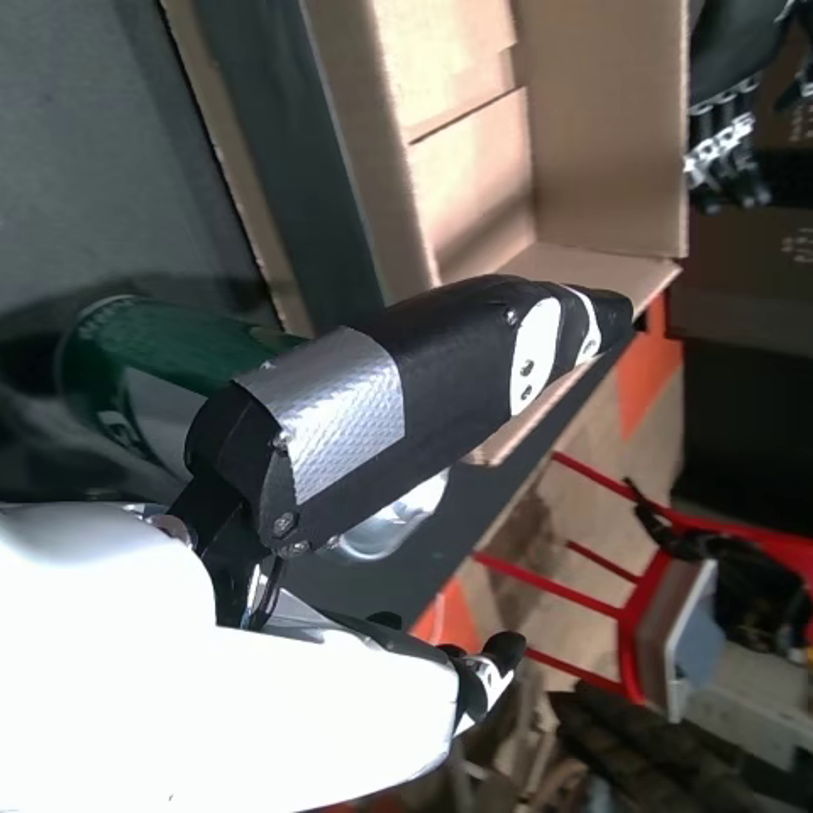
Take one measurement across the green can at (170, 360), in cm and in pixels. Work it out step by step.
Real span ≈ 4.6 cm
Endpoints: (121, 444), (200, 311)
Span in the image = √((200 - 121)² + (444 - 311)²) = 155 px
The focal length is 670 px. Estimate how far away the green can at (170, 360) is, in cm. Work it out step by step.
Distance from the camera = focal length · real span / span in the image = 670 · 4.6 / 155 = 19.9 cm
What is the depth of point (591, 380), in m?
0.533
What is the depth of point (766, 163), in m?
0.560
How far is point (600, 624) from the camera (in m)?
2.849
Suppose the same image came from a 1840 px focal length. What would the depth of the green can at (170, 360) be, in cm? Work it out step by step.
Distance from the camera = focal length · real span / span in the image = 1840 · 4.6 / 155 = 54.6 cm
